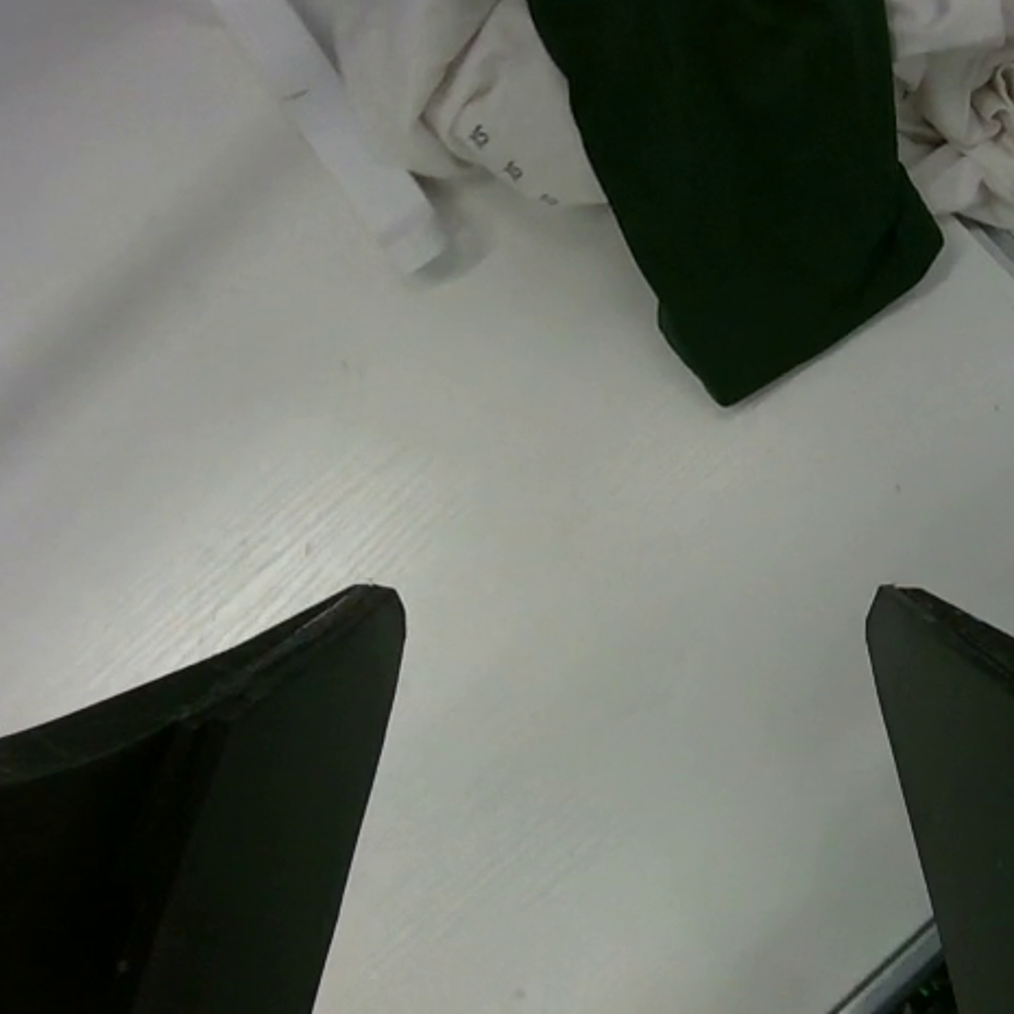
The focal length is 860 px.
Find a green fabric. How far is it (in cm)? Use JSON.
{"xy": [733, 103], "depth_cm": 29.3}
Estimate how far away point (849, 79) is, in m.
0.30
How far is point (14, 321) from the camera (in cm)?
39.5
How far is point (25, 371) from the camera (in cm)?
39.3
